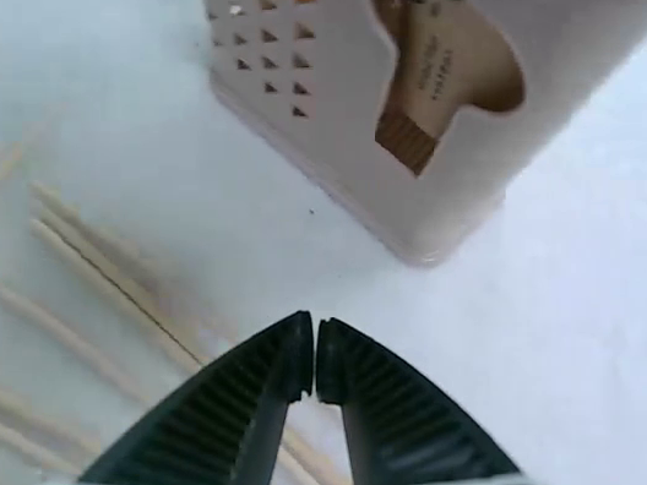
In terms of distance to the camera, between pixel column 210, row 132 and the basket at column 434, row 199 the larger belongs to pixel column 210, row 132.
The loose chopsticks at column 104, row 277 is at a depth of 23.0 centimetres.
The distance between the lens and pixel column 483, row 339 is 23.8 centimetres.
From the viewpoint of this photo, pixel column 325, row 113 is 21.6 centimetres away.
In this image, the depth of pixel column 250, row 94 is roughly 25.0 centimetres.
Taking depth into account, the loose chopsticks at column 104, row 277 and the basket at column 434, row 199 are 13.7 centimetres apart.
